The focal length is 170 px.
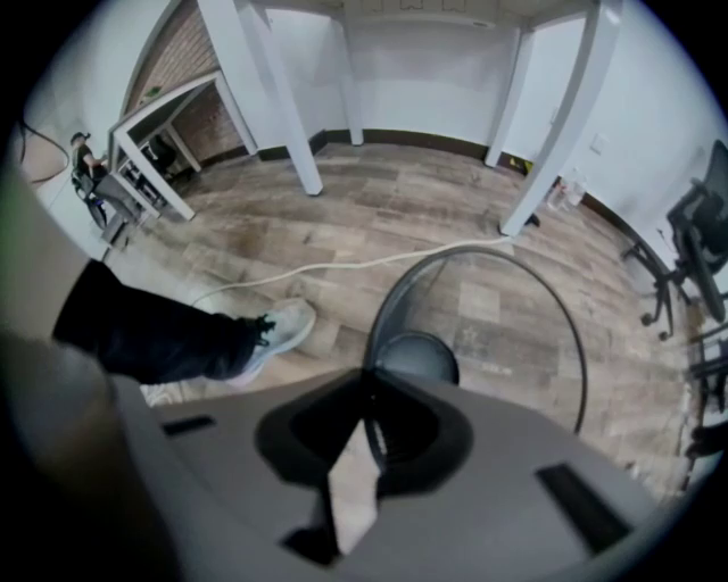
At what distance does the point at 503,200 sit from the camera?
54.7 centimetres

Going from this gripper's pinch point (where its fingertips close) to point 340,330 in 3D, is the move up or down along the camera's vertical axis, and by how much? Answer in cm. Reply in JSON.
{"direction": "down", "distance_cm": 5.4}

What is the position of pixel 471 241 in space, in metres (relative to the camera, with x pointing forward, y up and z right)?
(0.473, 0.136, 0.318)

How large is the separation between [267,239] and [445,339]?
25.43 inches

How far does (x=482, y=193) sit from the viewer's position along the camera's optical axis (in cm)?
56.7

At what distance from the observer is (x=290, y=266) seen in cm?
49.5

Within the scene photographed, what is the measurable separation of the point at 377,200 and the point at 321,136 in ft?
2.246

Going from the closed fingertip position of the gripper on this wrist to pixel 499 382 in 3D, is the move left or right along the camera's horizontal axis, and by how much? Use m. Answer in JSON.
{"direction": "right", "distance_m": 0.310}

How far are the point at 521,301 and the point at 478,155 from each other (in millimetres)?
799

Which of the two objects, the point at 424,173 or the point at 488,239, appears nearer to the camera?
the point at 488,239

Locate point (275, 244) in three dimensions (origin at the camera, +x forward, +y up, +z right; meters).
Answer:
(0.542, 0.140, -0.319)

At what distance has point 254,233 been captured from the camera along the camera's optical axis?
0.584m

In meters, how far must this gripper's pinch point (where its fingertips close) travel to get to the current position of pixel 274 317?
0.338

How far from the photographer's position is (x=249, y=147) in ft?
3.080

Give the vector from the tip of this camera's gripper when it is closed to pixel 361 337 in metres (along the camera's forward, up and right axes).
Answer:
(0.281, -0.067, -0.010)

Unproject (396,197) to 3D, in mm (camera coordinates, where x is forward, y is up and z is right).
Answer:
(583, 324, 103)

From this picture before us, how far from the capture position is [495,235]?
0.475 metres

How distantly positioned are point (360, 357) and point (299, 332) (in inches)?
6.12

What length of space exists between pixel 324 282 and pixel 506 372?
514 mm

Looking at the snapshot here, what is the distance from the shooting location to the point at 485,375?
1.044ft

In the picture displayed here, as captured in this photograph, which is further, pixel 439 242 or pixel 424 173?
pixel 424 173

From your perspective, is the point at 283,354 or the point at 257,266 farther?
the point at 257,266

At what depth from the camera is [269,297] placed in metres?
0.458

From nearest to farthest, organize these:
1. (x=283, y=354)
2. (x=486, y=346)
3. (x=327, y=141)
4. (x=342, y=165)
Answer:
(x=486, y=346) → (x=283, y=354) → (x=342, y=165) → (x=327, y=141)

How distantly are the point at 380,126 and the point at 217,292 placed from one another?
1.085m

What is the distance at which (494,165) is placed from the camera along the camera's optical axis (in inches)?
25.21

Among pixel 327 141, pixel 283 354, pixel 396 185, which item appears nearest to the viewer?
pixel 283 354
